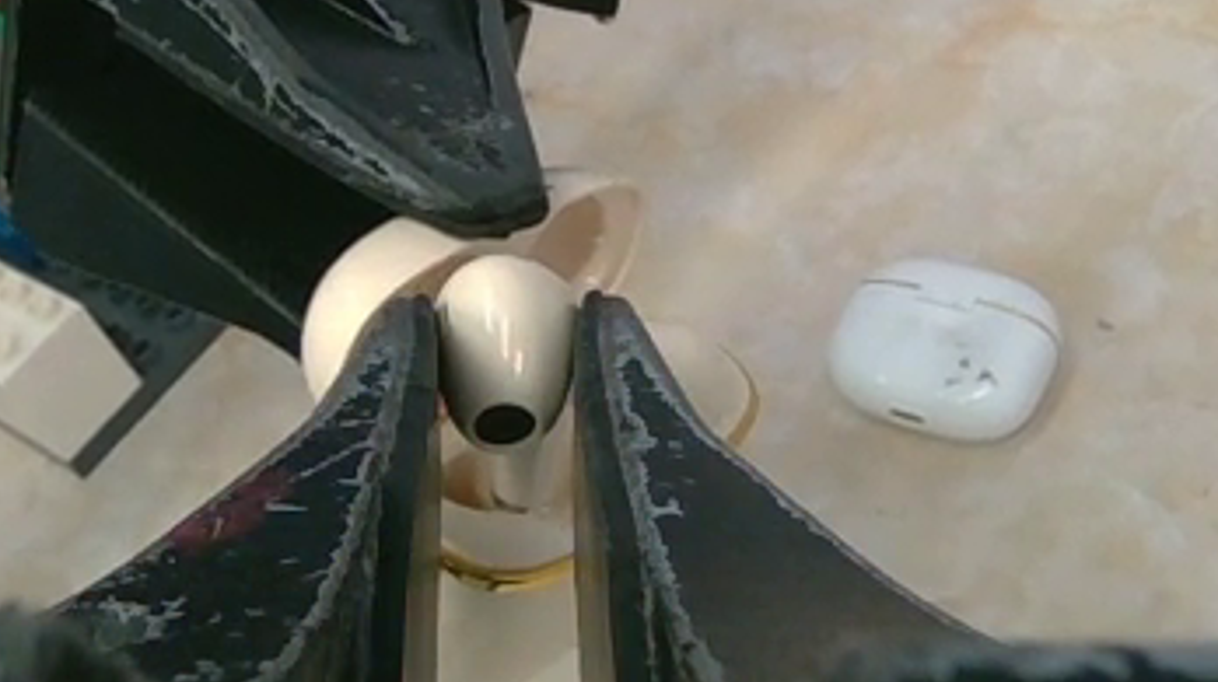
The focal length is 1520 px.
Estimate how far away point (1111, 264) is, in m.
0.400
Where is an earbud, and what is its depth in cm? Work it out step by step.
Position in the image: (502, 306)
Endpoints: (507, 257), (507, 505)
Apparent span = 505 - 257 = 248 px
Actual span ≈ 2.6 cm
Distance from the camera = focal length · actual span / apparent span = 1520 · 2.6 / 248 = 15.9 cm
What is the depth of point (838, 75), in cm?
48.7
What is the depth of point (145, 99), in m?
0.207
